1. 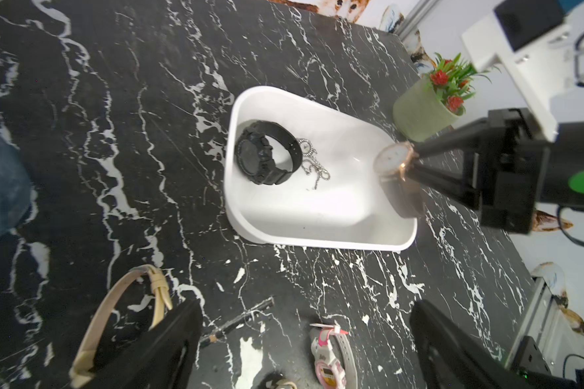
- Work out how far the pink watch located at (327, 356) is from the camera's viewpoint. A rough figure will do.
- Depth: 21 centimetres.
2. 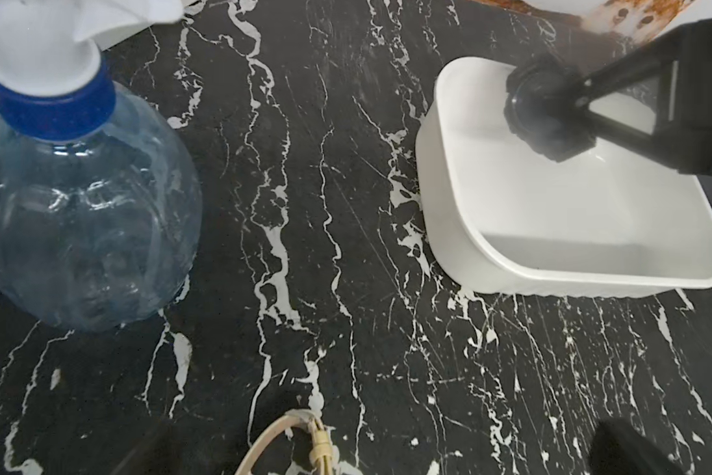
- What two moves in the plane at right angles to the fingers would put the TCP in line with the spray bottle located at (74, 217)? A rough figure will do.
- 10 centimetres to the left and 2 centimetres up, then it's aligned.
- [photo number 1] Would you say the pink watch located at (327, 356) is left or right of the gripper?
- I'm going with right.
